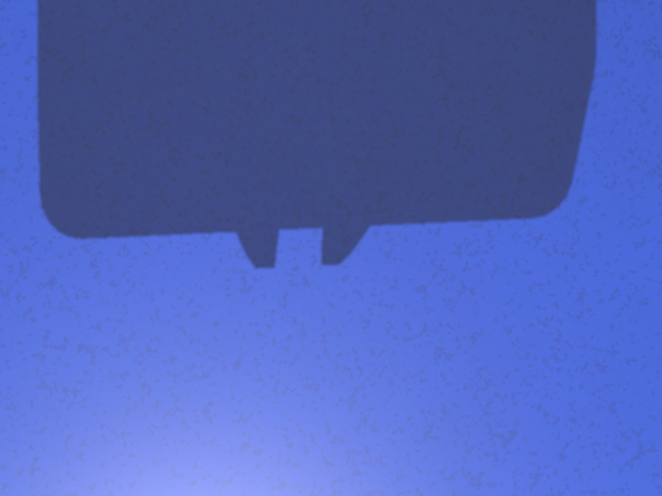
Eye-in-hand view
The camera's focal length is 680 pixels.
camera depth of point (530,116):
7.8 inches.
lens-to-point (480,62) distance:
7.7 inches.
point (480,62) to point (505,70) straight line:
0.3 inches.
